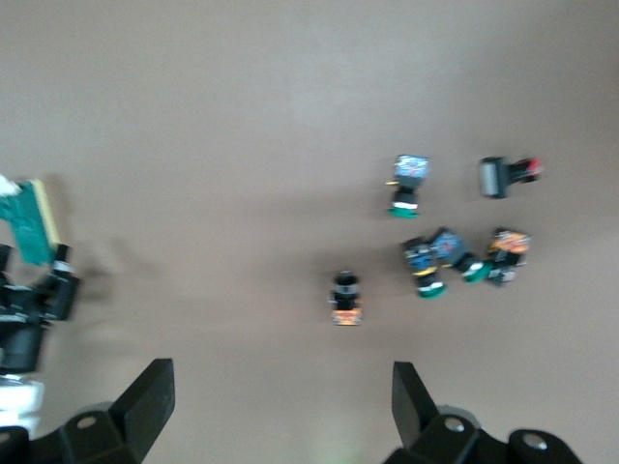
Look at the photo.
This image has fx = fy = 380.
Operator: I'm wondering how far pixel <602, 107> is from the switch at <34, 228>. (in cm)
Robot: 76.9
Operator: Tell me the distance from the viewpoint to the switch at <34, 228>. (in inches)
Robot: 21.0
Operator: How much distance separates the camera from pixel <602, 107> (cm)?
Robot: 44.9
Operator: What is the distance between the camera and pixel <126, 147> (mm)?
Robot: 519
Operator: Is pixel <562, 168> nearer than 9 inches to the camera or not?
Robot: nope
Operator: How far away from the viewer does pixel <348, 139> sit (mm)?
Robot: 488
